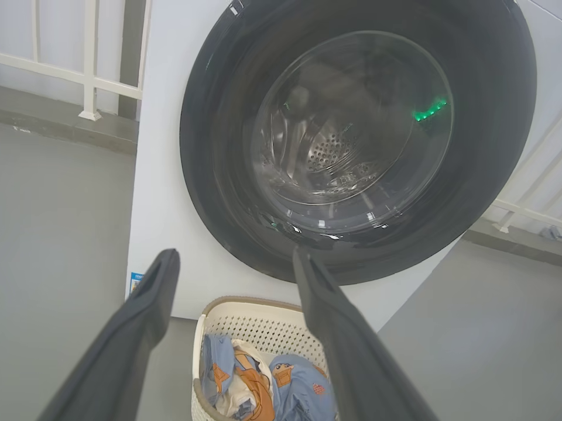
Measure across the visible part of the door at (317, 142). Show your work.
True size ~ 46.9 cm
Edge pixels: (180, 142), (524, 142)
Size in pixels = 524 - 180 = 344 px
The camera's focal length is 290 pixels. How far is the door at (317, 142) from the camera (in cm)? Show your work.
Depth = focal length * true size / size in pixels = 290 * 46.9 / 344 = 39.5 cm
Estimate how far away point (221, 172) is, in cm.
40.4
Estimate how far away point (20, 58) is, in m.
1.03
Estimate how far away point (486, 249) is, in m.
1.46
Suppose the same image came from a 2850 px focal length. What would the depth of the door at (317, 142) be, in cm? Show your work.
Depth = focal length * true size / size in pixels = 2850 * 46.9 / 344 = 388.6 cm
